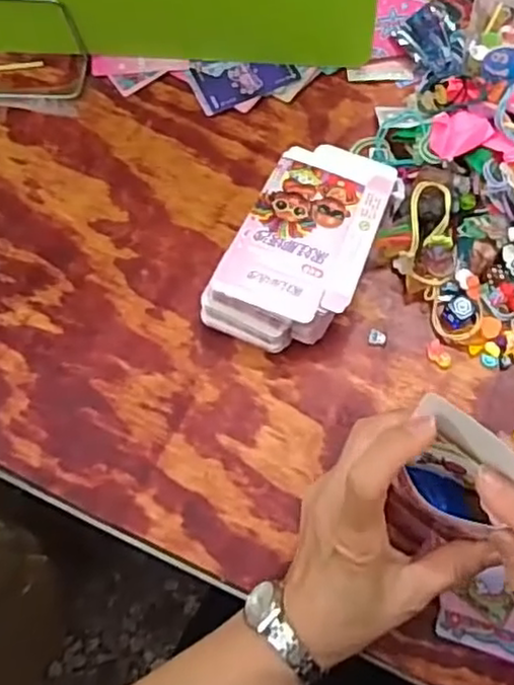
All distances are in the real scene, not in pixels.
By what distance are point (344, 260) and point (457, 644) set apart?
0.252 meters

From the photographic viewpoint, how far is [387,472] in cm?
32.7

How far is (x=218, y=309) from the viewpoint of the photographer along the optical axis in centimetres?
49.0

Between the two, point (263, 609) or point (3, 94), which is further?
point (3, 94)

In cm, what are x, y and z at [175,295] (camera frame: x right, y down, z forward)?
(-5.8, -4.0, 53.4)

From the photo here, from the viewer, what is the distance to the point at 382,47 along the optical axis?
1.881 ft

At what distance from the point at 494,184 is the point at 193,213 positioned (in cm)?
24.1

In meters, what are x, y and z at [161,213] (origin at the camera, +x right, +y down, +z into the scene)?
(-0.074, -0.109, 0.557)

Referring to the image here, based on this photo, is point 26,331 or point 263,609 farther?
point 26,331

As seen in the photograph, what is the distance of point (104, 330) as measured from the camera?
533 millimetres

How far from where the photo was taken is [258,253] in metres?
0.472

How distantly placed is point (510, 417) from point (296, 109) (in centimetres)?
31.6

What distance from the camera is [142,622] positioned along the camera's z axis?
1064 mm

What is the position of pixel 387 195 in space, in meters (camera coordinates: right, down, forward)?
(0.099, -0.112, 0.488)

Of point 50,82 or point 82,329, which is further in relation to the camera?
point 50,82

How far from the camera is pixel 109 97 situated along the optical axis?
23.42 inches

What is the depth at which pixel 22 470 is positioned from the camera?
508 millimetres

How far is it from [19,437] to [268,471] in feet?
0.568

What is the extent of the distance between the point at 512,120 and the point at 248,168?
222 mm

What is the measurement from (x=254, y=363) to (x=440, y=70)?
31.5cm

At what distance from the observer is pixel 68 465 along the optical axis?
50.6 cm

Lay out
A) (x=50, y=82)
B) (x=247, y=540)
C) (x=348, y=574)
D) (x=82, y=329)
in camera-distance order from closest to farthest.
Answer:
(x=348, y=574) → (x=247, y=540) → (x=82, y=329) → (x=50, y=82)

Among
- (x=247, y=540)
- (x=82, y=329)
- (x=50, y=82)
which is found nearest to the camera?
(x=247, y=540)
